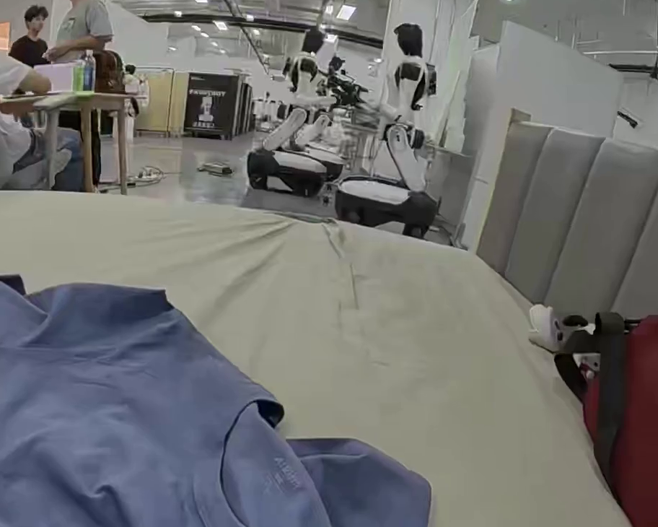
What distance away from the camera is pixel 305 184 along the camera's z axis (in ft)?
12.306

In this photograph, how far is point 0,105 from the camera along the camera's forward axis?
3.357ft

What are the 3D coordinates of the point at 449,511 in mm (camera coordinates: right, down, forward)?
(98, 174, 260)

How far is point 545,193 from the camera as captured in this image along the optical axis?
2.537 feet

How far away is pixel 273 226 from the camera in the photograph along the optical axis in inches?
33.06

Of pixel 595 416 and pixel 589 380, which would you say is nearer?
pixel 595 416

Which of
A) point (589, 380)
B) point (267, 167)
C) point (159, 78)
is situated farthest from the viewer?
point (159, 78)

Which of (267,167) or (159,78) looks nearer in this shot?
(267,167)

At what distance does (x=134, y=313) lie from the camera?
1.199 feet

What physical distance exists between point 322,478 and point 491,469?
16.7 centimetres

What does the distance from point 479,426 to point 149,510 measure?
0.309 metres

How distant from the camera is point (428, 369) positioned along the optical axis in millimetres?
443

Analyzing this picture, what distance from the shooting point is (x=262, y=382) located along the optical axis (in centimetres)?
34.8

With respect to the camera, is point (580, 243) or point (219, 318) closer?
point (219, 318)

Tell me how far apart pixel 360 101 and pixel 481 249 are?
2078 mm

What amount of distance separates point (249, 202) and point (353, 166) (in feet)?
4.758

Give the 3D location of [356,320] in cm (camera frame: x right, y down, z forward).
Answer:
(3.4, 6.9, 51.3)

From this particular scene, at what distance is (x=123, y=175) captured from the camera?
2329 millimetres

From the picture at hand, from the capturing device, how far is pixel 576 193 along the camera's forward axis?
680 millimetres

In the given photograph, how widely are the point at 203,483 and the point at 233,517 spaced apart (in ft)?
0.113

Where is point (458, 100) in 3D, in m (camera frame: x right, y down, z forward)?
(1.157, -1.446, 3.424)

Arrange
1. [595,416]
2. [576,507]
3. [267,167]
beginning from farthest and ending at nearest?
[267,167]
[595,416]
[576,507]

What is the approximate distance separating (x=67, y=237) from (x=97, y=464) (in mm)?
509
